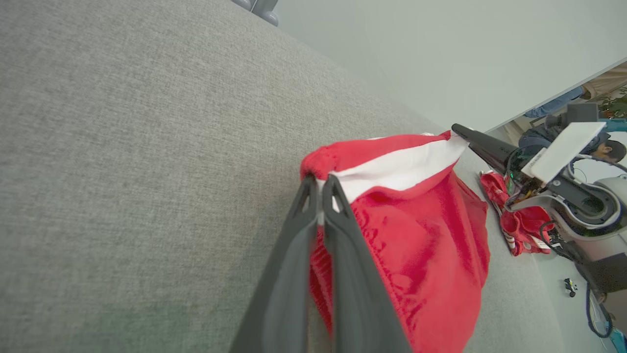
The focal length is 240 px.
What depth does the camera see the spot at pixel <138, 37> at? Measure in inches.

It's 5.7 inches away.

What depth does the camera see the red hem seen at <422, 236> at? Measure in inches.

It's 8.7 inches away.

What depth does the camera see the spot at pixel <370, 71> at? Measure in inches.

It's 26.3 inches away.

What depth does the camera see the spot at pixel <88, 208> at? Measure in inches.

It's 3.8 inches away.

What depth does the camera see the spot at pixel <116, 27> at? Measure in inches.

It's 5.5 inches away.

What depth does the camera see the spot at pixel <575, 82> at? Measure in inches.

It's 29.1 inches away.

